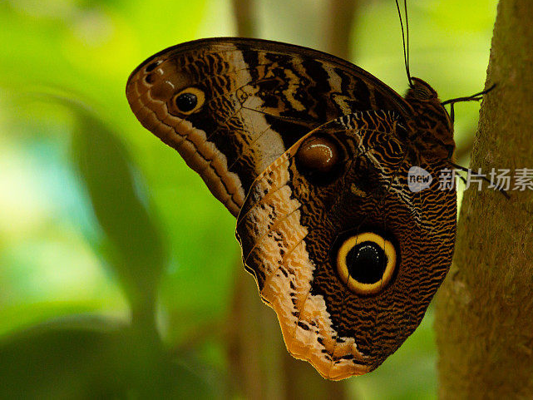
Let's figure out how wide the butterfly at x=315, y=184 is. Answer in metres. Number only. 0.080
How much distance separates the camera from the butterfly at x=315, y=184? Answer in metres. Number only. 0.213
